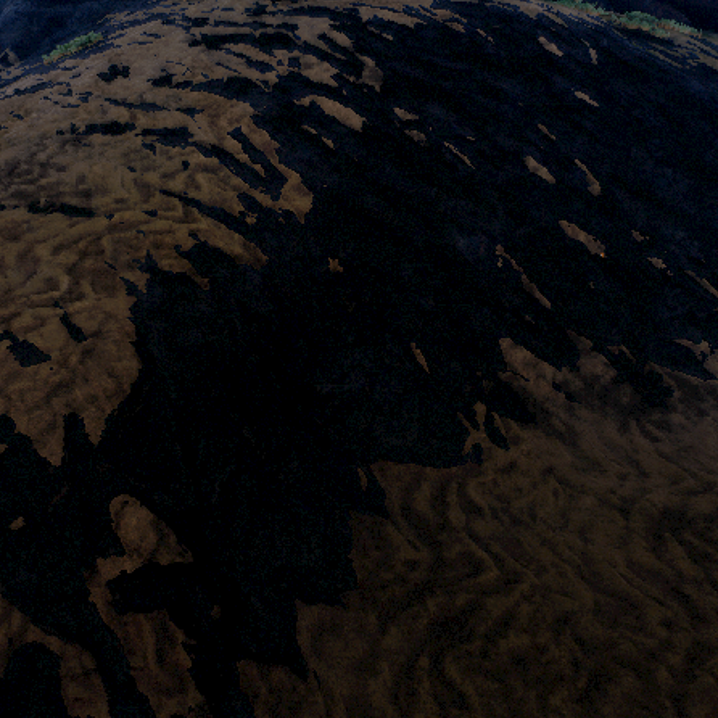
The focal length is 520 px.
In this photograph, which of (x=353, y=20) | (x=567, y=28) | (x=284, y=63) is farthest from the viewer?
(x=567, y=28)

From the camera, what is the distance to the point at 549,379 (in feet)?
15.8

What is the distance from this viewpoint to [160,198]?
4.36 m

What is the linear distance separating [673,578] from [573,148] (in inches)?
244

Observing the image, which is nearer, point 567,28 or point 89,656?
point 89,656

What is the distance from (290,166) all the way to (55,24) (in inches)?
461

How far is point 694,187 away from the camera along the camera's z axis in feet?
26.4

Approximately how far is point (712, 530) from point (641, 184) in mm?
5546

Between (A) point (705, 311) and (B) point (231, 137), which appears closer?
(B) point (231, 137)

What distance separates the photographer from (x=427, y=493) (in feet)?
12.0

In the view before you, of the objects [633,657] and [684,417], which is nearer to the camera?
[633,657]

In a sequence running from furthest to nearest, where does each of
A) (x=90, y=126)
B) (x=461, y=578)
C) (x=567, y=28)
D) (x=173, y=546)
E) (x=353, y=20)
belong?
(x=567, y=28), (x=353, y=20), (x=90, y=126), (x=461, y=578), (x=173, y=546)

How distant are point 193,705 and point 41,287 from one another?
2.59 m

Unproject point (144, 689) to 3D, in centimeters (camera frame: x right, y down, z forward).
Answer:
(-86, 133, 190)

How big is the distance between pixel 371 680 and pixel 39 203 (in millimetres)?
4211

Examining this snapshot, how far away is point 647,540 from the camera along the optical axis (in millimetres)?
3442

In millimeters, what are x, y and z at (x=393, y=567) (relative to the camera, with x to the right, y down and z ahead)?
(204, 1283, 3071)

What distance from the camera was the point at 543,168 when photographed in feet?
23.1

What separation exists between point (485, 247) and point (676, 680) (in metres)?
4.18

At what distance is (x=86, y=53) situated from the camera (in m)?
8.28

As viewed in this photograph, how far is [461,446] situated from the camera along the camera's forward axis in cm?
404

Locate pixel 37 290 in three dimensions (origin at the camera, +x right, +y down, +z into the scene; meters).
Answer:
(-2.01, -0.42, 3.12)

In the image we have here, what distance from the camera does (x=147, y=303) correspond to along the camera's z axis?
3.20m
